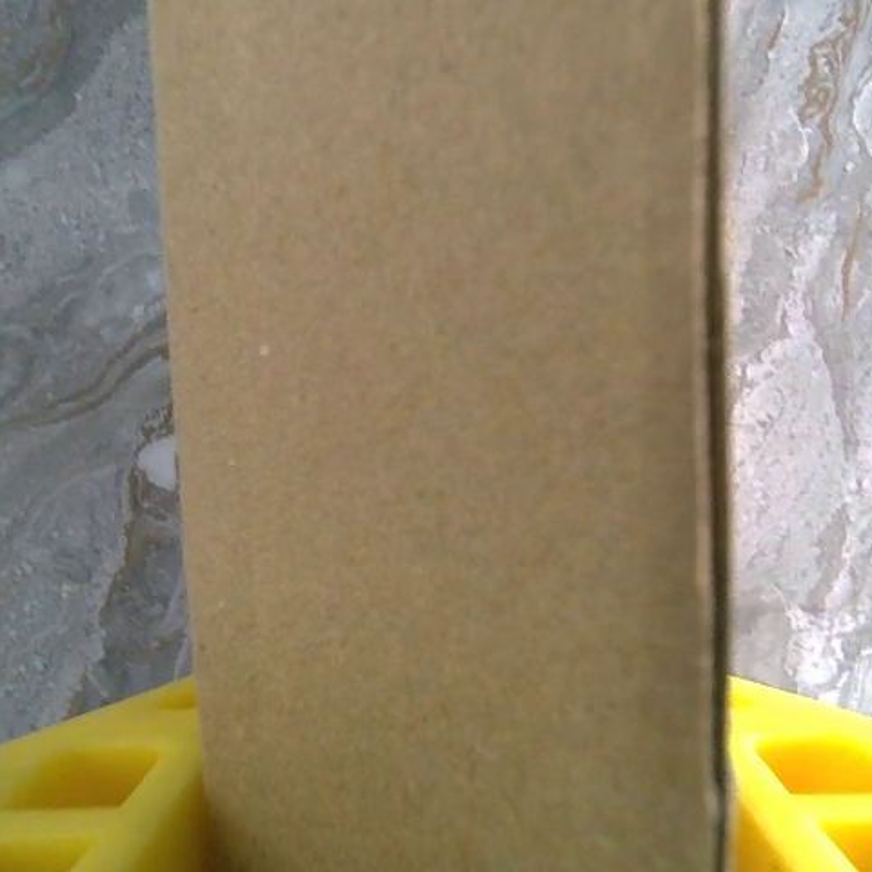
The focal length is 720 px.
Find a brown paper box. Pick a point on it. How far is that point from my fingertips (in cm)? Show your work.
Where the fingertips would meet: pixel (453, 705), depth ≈ 9.3 cm
Brown paper box: pixel (440, 209), depth ≈ 5.9 cm
Forward = object depth − fingertip depth = 5.9 − 9.3 = -3.4 cm
Right of the fingertips ≈ -0.2 cm
Down from the fingertips ≈ -5.4 cm
Straight-line distance = √(forward² + right² + down²) = √((-3.4)² + (-0.2)² + (-5.4)²) = 6.4 cm
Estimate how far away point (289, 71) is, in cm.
5.9
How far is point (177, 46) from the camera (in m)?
0.060
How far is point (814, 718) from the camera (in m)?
0.072
